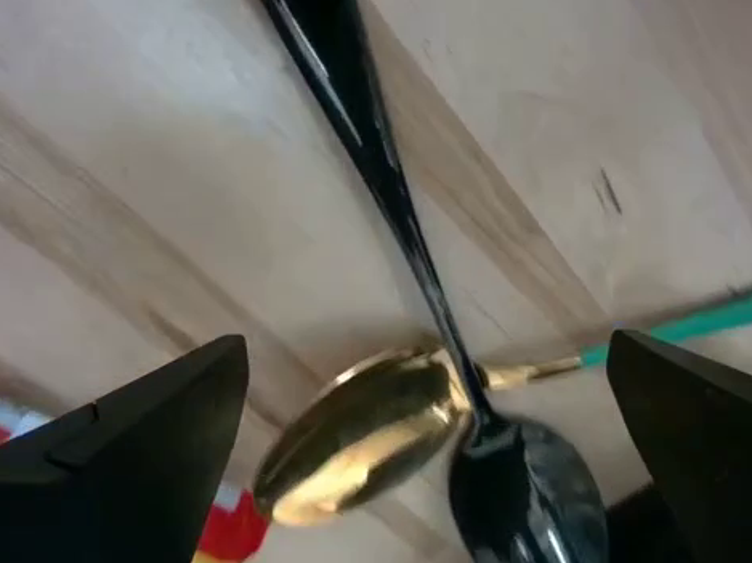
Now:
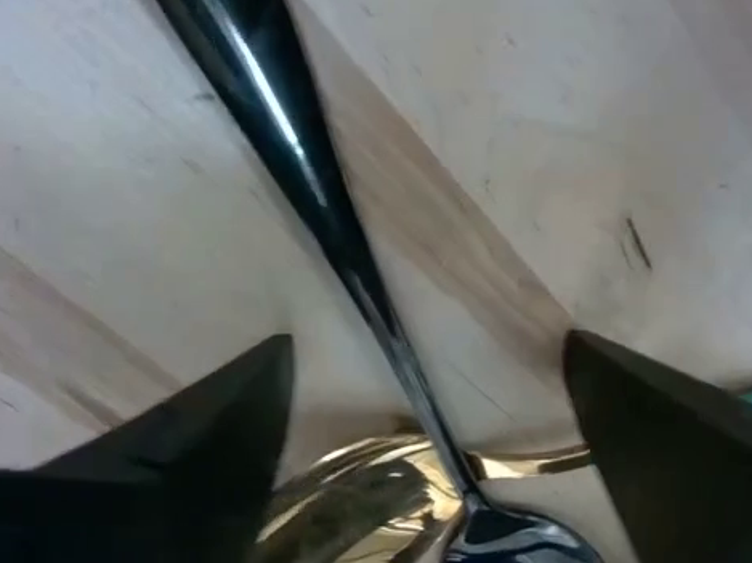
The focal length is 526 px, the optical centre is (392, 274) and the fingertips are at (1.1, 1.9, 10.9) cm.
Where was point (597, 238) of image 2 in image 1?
[579, 188]
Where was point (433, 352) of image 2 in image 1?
[451, 280]
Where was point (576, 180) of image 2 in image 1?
[564, 142]
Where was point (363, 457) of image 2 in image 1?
[391, 367]
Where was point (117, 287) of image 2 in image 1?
[200, 225]
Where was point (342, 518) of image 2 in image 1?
[372, 420]
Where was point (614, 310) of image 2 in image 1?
[594, 247]
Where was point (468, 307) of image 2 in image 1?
[482, 243]
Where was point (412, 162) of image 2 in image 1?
[444, 126]
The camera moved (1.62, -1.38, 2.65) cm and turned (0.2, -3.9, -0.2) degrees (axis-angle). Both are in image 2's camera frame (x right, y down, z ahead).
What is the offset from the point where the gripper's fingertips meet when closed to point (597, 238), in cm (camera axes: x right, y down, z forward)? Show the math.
Match in image 1: (579, 188)
Lens distortion: small
Corrected for the turn = (579, 188) rotated by (-0.2, 3.9, 0.2) degrees = (621, 188)
Shift in y = 188 - 238 = -50 px
Pixels from centre = 188 - 274 = -86 px
Depth = (focal length · move down - pixels from centre · move ahead) / shift = (526 · (-1.38) - (-86) · 2.65) / (-50) = (-725.88 - (-227.9)) / (-50) = -497.98 / (-50) = 10.0 cm
Right of the camera = (x - centre x) · depth / focal length = (597 - 392) · 10.0 / 526 = 3.9 cm
Down from the camera = (y - centre y) · depth / focal length = (238 - 274) · 10.0 / 526 = -0.7 cm
From the fingertips = (right, down, depth) - fingertips = (3.9, -0.7, 10.0) - (1.1, 1.9, 10.9) = (2.8, -2.6, -0.9) cm
Is that point where the fingertips would close? no
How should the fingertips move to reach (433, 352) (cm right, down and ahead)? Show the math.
Match in image 1: (451, 280)
Lens distortion: small
Corrected for the turn = (451, 280) rotated by (-0.2, 3.9, 0.2) degrees = (488, 282)
Shift in y = 282 - 352 = -70 px
Pixels from centre = 282 - 274 = 8 px
Depth = (focal length · move down - pixels from centre · move ahead) / shift = (526 · (-1.38) - 8 · 2.65) / (-70) = (-725.88 - 21.2) / (-70) = -747.08 / (-70) = 10.7 cm
Right of the camera = (x - centre x) · depth / focal length = (433 - 392) · 10.7 / 526 = 0.8 cm
Down from the camera = (y - centre y) · depth / focal length = (352 - 274) · 10.7 / 526 = 1.6 cm
From the fingertips = (right, down, depth) - fingertips = (0.8, 1.6, 10.7) - (1.1, 1.9, 10.9) = (-0.3, -0.3, -0.2) cm
Is that point where the fingertips would close? yes
